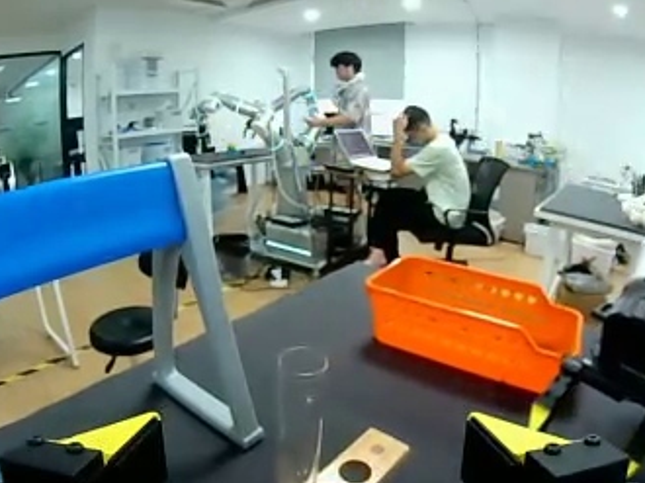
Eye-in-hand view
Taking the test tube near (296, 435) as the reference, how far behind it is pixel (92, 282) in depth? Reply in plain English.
Pixel (92, 282) sits 2.49 m further back.

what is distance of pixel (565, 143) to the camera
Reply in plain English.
Its depth is about 4.32 m.

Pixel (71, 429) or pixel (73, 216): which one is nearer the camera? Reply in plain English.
Pixel (73, 216) is the nearer one.

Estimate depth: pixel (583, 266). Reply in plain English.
It's 2.24 m away.

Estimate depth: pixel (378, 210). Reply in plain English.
The depth is 2.58 m.

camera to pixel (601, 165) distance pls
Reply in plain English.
Looks like 4.12 m.

